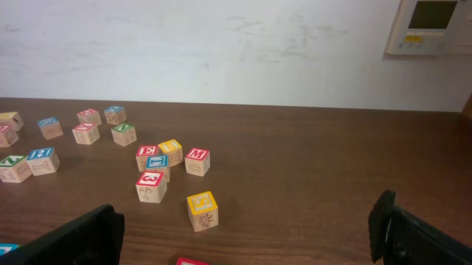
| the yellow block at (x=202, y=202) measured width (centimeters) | 3.0 |
